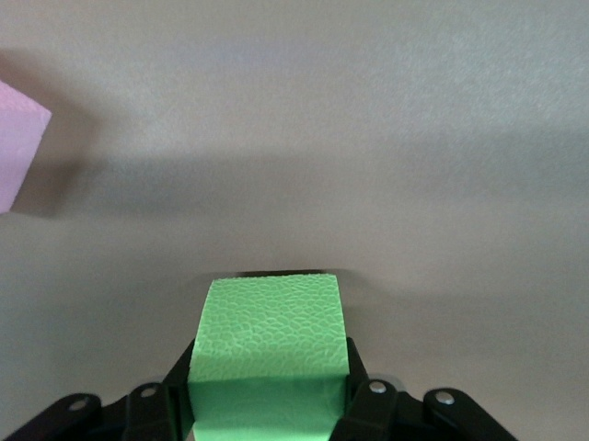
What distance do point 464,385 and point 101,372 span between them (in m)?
0.207

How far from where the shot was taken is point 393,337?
18.8cm

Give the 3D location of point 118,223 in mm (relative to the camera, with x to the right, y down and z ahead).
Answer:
(-93, 1, 185)

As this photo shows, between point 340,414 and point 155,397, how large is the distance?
0.200ft

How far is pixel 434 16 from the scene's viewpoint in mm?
151

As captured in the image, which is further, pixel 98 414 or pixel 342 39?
pixel 342 39

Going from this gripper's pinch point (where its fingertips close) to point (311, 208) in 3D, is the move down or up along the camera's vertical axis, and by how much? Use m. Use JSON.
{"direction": "up", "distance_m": 0.067}

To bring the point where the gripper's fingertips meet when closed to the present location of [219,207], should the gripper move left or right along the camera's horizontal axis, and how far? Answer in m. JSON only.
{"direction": "left", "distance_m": 0.028}

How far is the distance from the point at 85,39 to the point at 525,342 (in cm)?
26.4

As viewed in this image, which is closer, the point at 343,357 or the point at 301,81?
the point at 343,357

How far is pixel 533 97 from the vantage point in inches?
6.12

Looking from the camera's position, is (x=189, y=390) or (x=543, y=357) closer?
(x=189, y=390)

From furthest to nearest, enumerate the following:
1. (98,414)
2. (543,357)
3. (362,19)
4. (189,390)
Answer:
(543,357), (362,19), (189,390), (98,414)

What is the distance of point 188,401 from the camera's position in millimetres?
125

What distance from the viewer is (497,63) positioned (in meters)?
0.153

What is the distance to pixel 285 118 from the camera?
0.546ft

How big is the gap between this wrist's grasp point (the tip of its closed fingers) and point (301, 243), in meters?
0.053

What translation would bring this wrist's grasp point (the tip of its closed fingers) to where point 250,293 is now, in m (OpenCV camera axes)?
(-0.010, -0.028, -0.005)

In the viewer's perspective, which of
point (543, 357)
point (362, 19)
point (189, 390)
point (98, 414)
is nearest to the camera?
point (98, 414)

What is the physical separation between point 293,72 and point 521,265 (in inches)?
5.68

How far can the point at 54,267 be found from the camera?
195 mm

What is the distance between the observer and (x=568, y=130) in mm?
157

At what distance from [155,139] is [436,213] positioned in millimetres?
141

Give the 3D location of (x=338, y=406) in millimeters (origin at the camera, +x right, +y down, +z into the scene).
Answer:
(14, 63, 121)

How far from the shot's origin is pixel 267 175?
0.569 ft

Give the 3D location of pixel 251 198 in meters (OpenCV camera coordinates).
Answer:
(-0.022, -0.011, 0.177)

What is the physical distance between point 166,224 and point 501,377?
195 millimetres
